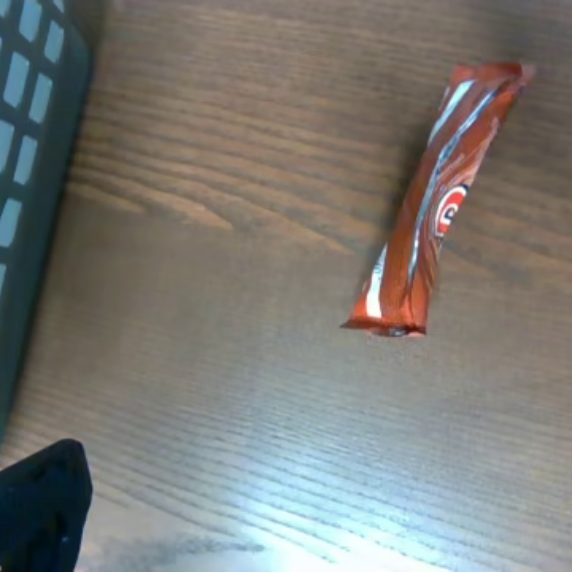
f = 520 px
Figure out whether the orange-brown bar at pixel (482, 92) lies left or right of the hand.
right
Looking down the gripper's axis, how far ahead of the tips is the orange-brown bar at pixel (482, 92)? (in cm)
23.3
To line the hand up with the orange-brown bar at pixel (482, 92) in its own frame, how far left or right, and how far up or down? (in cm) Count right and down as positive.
[8.3, -4.4]
